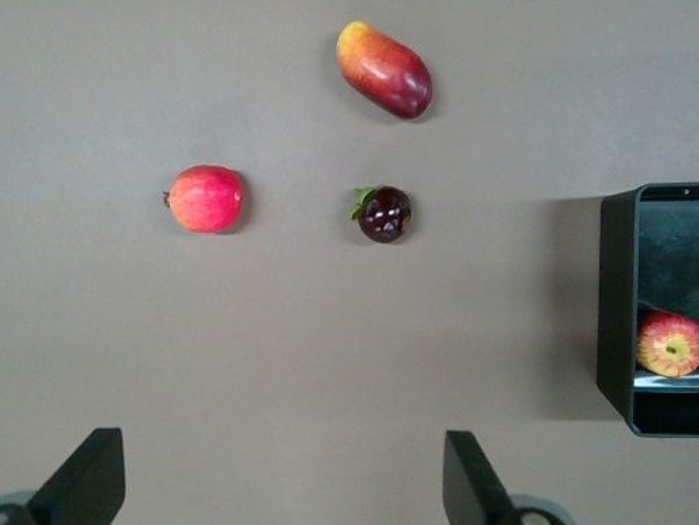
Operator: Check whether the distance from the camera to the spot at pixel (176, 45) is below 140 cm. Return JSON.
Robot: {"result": true}
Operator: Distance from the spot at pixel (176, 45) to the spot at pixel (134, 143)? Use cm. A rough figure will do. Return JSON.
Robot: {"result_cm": 13}
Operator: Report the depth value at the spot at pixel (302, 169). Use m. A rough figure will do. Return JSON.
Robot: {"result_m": 0.63}
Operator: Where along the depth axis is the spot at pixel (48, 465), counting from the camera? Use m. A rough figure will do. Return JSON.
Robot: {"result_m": 0.68}
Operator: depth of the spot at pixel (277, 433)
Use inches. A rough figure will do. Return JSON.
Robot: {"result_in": 26}
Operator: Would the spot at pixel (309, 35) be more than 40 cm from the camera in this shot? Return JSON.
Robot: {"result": true}
